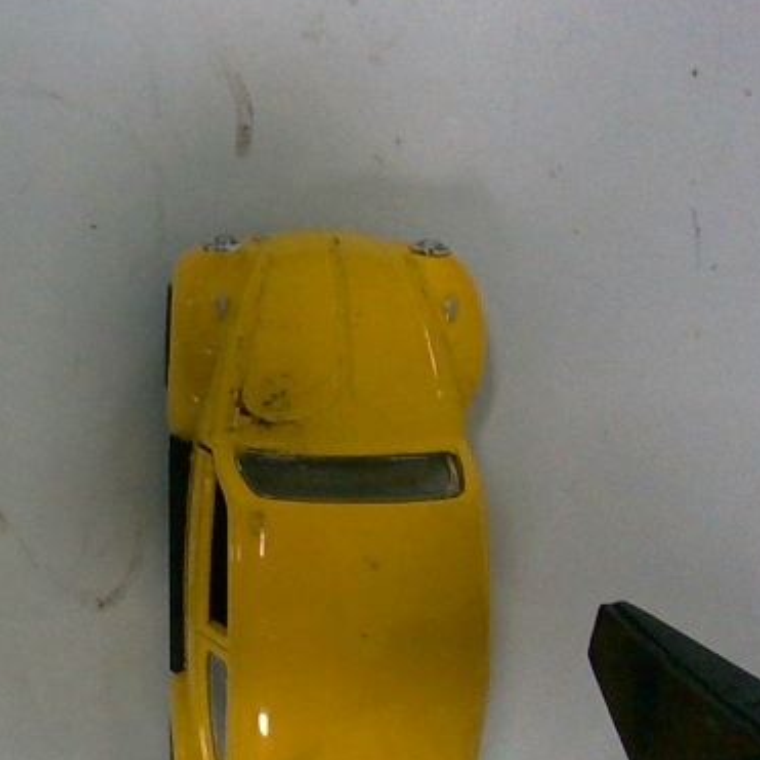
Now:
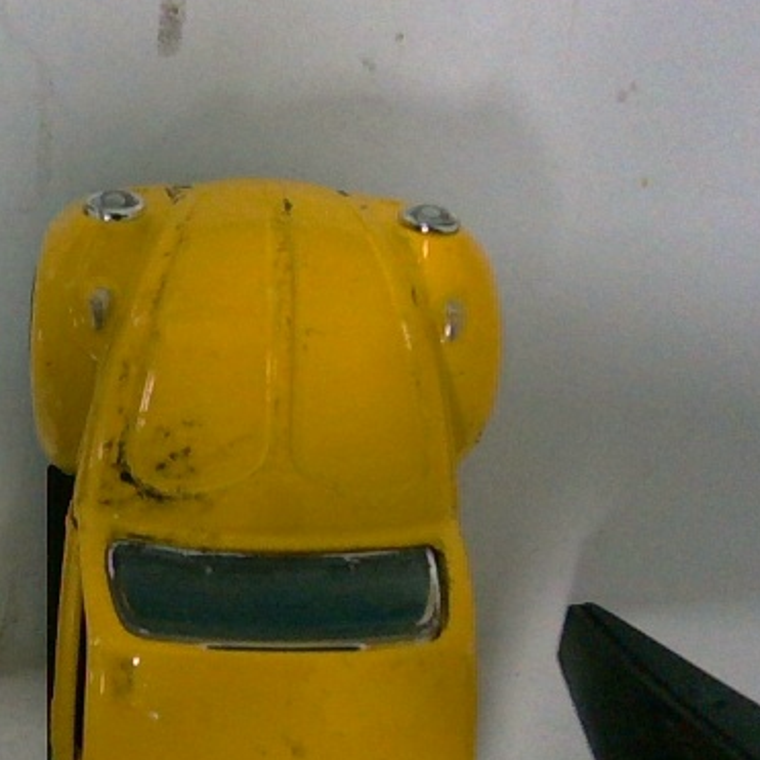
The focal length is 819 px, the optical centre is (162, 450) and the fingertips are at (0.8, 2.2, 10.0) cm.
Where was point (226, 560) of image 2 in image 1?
[314, 462]
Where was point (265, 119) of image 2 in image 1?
[310, 197]
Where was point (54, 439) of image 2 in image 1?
[184, 406]
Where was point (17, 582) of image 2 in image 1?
[141, 531]
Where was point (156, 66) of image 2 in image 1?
[235, 164]
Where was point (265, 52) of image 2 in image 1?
[309, 153]
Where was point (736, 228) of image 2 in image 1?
[642, 259]
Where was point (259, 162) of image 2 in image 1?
[308, 224]
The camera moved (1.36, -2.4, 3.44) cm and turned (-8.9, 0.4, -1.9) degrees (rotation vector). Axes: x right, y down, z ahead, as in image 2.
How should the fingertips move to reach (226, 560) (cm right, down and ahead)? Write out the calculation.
In image 1: (314, 462)
Lens distortion: small
With the camera's turn undone = (314, 462) rotated by (8.9, -0.4, 1.9) degrees = (311, 339)
Parallax in y = 339 - 560 = -221 px
Pixels from centre = 339 - 450 = -111 px
Depth = (focal length * move down - pixels from centre * move ahead) / parallax = (819 * (-2.4) - (-111) * 3.44) / (-221) = (-1965.6 - (-381.84)) / (-221) = -1583.76 / (-221) = 7.2 cm
Right of the camera = (x - centre x) * depth / focal length = (226 - 162) * 7.2 / 819 = 0.6 cm
Down from the camera = (y - centre y) * depth / focal length = (560 - 450) * 7.2 / 819 = 1.0 cm
From the fingertips = (right, down, depth) - fingertips = (0.6, 1.0, 7.2) - (0.8, 2.2, 10.0) = (-0.2, -1.2, -2.8) cm
Would the fingertips close on that exact spot? no
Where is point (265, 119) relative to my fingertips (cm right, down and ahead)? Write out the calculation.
In image 1: (310, 197)
Lens distortion: small
With the camera's turn undone = (310, 197) rotated by (8.9, -0.4, 1.9) degrees = (324, 55)
Parallax in y = 55 - 119 = -64 px
Pixels from centre = 55 - 450 = -395 px
Depth = (focal length * move down - pixels from centre * move ahead) / parallax = (819 * (-2.4) - (-395) * 3.44) / (-64) = (-1965.6 - (-1358.8)) / (-64) = -606.8 / (-64) = 9.5 cm
Right of the camera = (x - centre x) * depth / focal length = (265 - 162) * 9.5 / 819 = 1.2 cm
Down from the camera = (y - centre y) * depth / focal length = (119 - 450) * 9.5 / 819 = -3.8 cm
From the fingertips = (right, down, depth) - fingertips = (1.2, -3.8, 9.5) - (0.8, 2.2, 10.0) = (0.4, -6.0, -0.5) cm
Would the fingertips close on that exact spot? no
